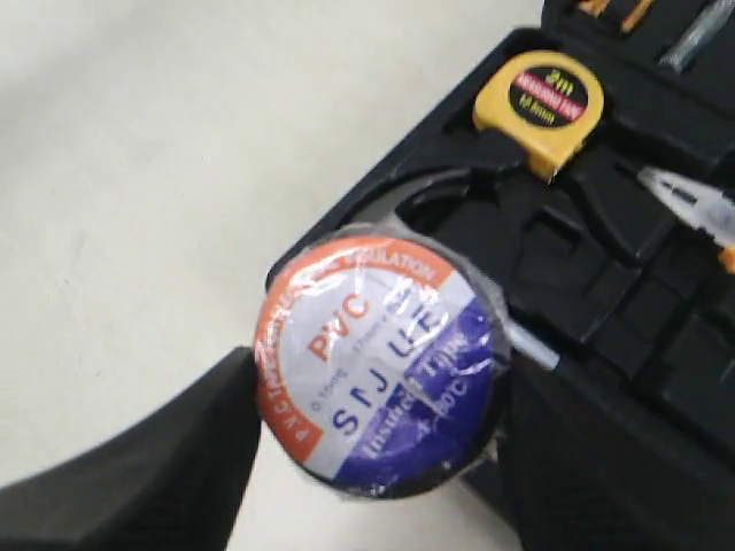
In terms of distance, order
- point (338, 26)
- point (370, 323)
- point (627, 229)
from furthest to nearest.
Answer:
1. point (338, 26)
2. point (627, 229)
3. point (370, 323)

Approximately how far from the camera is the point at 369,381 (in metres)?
0.106

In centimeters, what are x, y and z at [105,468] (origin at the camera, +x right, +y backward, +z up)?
(-3.5, -7.7, -2.9)

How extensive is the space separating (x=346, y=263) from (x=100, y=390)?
0.215 meters

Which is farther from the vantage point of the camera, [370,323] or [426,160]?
[426,160]

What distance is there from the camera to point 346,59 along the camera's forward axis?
1.179 ft

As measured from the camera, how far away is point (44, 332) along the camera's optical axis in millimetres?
291

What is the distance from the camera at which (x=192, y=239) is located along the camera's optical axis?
309 mm

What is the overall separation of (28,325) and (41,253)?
42 mm

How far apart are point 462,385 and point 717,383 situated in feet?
0.618

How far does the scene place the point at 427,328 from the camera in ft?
0.350

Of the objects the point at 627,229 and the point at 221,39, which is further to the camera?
the point at 221,39

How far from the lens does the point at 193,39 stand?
14.76 inches

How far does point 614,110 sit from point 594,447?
256 mm

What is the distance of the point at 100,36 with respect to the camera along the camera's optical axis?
1.253 ft

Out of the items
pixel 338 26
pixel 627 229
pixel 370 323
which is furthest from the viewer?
pixel 338 26

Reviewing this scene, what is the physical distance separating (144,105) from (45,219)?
9.0cm

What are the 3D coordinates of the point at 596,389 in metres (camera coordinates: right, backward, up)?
(0.096, -0.237, -0.057)

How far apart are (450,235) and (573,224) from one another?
6.3 cm

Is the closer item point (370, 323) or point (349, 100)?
point (370, 323)

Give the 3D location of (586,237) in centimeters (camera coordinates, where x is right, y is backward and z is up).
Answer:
(10.8, -27.9, 0.8)

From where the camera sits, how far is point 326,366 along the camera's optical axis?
10.8 cm

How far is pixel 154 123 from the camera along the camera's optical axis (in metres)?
0.347
